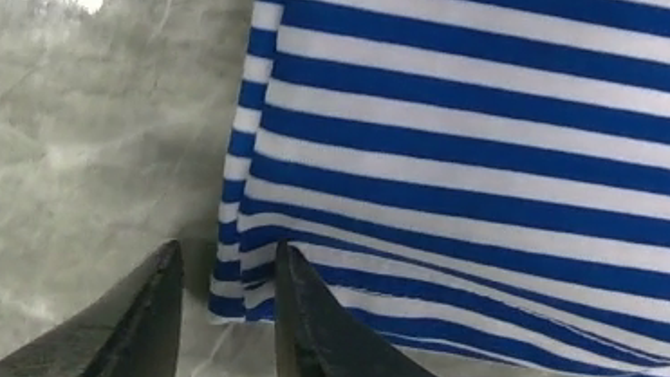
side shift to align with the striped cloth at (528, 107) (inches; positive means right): 2.2
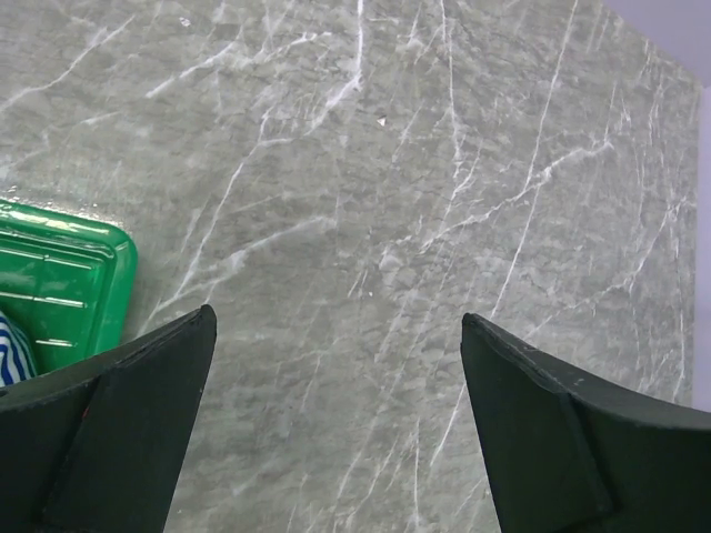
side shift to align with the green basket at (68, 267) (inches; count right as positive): -6.9
